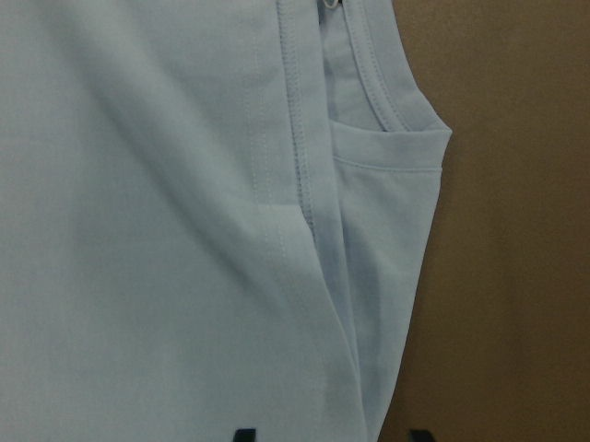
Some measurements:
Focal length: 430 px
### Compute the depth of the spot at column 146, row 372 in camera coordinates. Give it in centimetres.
Roughly 19cm from the viewpoint.

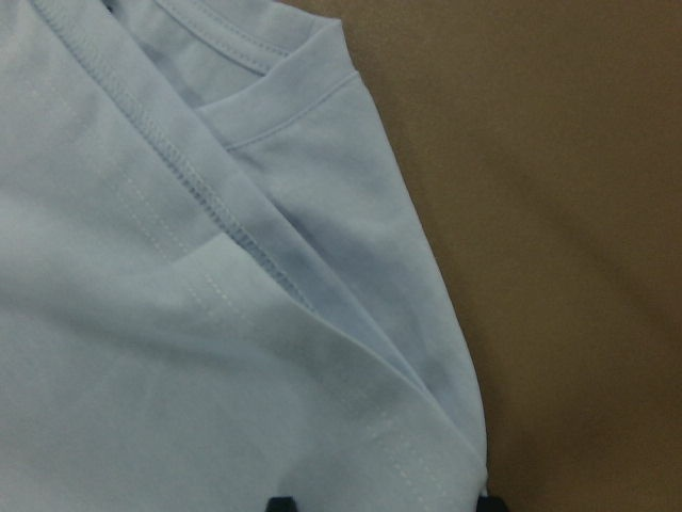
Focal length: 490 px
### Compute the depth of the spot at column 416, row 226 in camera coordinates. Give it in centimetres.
Roughly 16cm from the viewpoint.

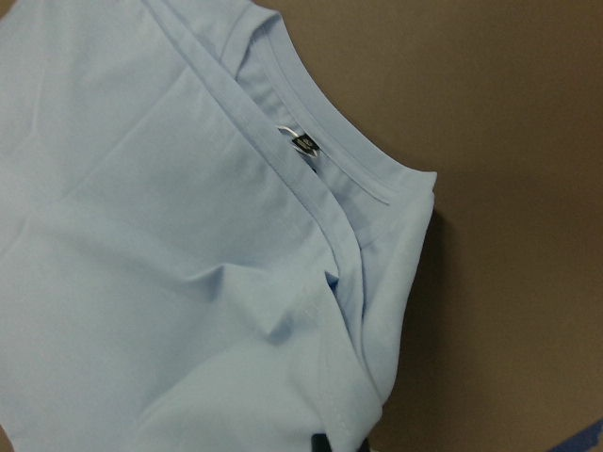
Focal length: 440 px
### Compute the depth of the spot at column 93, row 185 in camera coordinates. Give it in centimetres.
Roughly 34cm from the viewpoint.

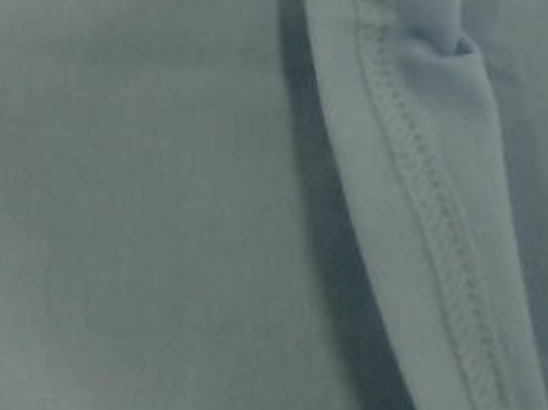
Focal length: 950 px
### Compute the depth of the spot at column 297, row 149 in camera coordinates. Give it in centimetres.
Roughly 20cm from the viewpoint.

